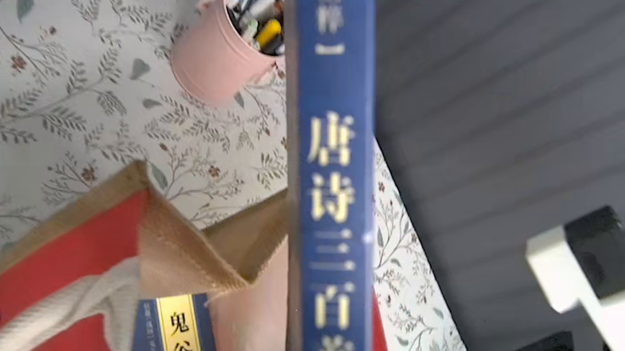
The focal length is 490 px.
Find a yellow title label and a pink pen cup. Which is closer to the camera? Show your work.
Yellow title label: pixel (183, 311), depth ≈ 39.8 cm
Pink pen cup: pixel (217, 62), depth ≈ 52.8 cm
Comparison: 39.8 < 52.8
Closer to the camera: yellow title label
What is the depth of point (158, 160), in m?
0.510
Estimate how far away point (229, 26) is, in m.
0.498
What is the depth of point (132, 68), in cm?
52.9
